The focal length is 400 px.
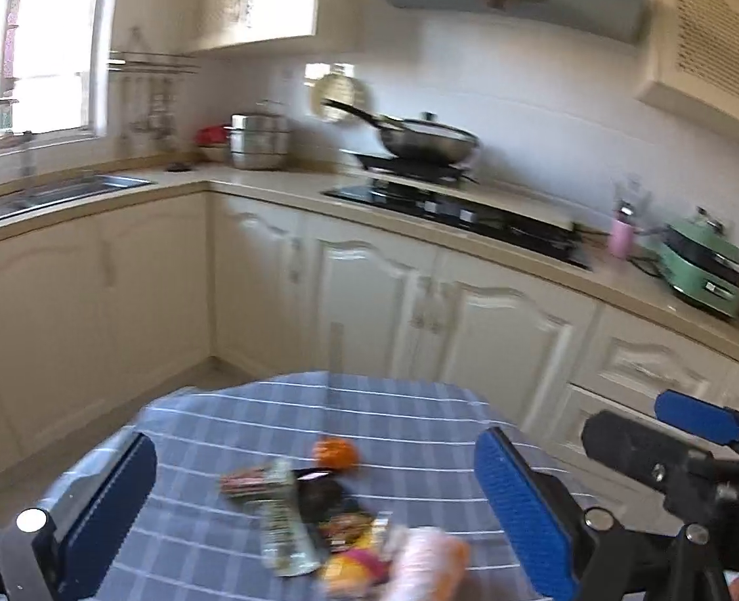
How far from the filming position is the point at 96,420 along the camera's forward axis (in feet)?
3.569

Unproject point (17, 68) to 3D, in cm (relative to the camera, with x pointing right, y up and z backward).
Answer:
(-131.6, 95.7, -92.1)

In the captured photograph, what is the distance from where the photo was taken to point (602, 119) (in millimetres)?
1113

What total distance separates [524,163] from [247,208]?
38.03 inches

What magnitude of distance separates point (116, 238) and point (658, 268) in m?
1.601

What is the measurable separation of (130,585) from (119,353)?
110.7cm

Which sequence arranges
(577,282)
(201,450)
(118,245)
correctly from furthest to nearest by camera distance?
(118,245) > (577,282) > (201,450)

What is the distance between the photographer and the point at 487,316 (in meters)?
0.962

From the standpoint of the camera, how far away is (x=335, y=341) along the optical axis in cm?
122.4

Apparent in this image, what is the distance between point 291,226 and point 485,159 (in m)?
0.751

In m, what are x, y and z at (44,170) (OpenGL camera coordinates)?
(-1.227, 0.535, -1.133)

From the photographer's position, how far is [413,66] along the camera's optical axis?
137.1cm

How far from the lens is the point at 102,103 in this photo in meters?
1.270

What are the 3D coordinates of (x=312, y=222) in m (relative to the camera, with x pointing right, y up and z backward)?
(-0.157, 0.220, -1.123)

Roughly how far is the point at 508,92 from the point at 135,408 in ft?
5.730

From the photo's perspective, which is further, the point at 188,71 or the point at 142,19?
the point at 188,71

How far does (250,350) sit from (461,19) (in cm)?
148.8

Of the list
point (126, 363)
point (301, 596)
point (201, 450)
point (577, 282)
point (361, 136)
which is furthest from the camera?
point (361, 136)

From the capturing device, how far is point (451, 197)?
1.081 m

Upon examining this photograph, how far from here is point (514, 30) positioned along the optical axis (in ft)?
3.756

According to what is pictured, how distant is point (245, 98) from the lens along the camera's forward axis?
1.769m

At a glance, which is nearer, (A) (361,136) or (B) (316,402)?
(B) (316,402)

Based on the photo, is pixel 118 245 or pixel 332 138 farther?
pixel 332 138
